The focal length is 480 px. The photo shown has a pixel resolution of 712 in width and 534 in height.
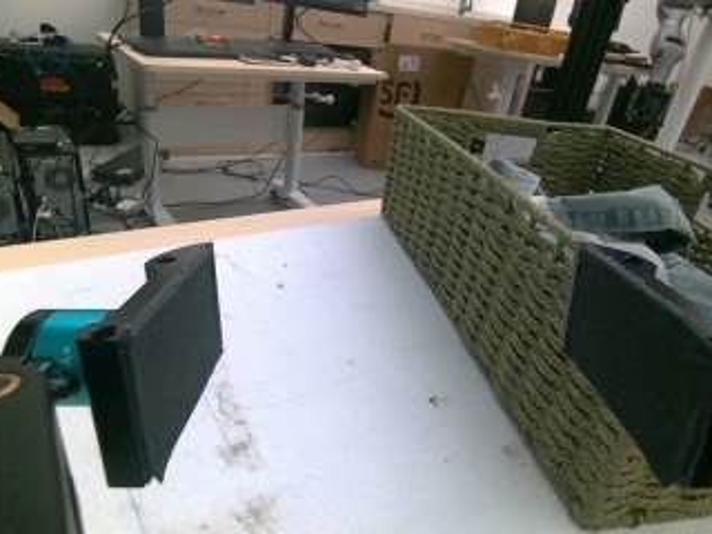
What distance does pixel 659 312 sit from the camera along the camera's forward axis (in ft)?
0.262

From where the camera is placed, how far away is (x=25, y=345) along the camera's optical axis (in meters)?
0.076

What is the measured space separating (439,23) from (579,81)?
171.4cm

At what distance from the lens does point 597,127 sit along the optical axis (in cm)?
54.0

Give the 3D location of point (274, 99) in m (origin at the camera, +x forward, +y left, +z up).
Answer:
(2.553, 0.431, 0.892)

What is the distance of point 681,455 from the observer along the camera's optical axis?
0.074 m

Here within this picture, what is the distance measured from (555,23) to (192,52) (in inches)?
91.22

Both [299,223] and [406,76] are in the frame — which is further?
[406,76]

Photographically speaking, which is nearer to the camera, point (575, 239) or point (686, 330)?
point (686, 330)

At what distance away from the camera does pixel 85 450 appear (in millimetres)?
236

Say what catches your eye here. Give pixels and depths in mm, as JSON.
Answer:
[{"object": "jeans", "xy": [612, 219], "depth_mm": 385}, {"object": "basket wall", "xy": [499, 277], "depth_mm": 295}]

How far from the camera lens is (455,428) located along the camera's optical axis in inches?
10.94

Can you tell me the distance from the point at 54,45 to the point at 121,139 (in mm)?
531

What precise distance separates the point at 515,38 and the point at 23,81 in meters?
2.283

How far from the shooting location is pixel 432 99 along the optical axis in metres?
2.698

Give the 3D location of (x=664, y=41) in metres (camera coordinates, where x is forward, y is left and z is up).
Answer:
(1.826, -1.166, 0.855)

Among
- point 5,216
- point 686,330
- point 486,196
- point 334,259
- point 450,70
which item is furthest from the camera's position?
point 450,70

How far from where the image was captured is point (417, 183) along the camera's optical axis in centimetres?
44.2
